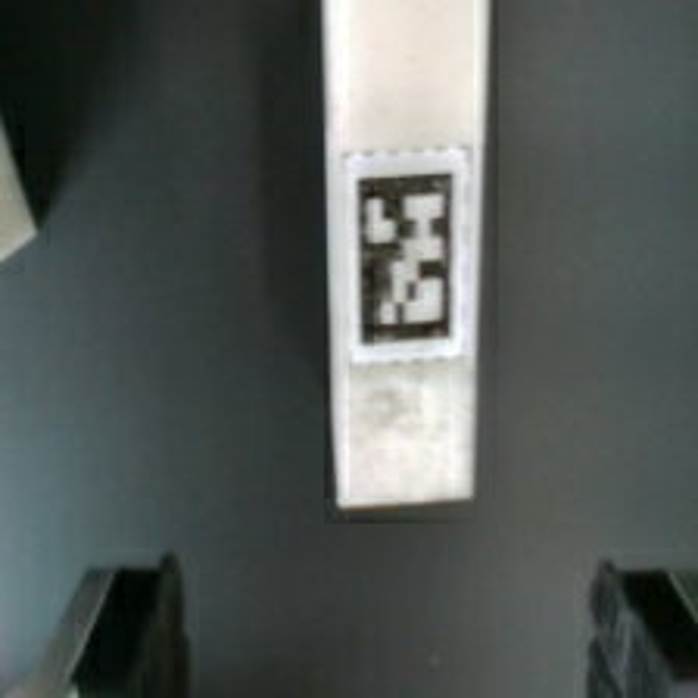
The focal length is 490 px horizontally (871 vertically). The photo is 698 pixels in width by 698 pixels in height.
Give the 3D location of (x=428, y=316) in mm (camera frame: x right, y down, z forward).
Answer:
(16, -3, 103)

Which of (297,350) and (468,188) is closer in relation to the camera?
(468,188)

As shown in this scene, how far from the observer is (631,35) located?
127 millimetres

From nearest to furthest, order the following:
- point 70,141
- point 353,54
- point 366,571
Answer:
1. point 353,54
2. point 70,141
3. point 366,571

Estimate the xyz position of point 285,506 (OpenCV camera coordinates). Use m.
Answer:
(-0.020, 0.027, 0.143)

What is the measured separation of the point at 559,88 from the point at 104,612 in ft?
0.397

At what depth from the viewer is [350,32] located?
0.300ft

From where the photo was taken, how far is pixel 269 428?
138 millimetres

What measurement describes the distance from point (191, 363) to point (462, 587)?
9.0 cm

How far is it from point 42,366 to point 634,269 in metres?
0.161

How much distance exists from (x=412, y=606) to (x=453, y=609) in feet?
0.043

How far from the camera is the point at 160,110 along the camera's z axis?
12.0cm

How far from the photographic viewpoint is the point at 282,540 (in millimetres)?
145

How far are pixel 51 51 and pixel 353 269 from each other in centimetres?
7.8

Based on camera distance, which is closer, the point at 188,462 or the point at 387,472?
the point at 387,472

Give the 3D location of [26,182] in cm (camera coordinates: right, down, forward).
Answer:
(-8.0, -2.2, 12.0)

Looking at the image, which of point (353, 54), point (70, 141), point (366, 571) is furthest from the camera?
point (366, 571)

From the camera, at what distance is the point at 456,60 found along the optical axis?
9.4 cm

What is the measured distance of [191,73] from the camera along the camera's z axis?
0.119 m

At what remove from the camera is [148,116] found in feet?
0.392

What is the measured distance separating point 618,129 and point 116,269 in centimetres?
13.3

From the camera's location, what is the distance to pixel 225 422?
5.37 inches

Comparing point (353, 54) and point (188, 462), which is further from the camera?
point (188, 462)
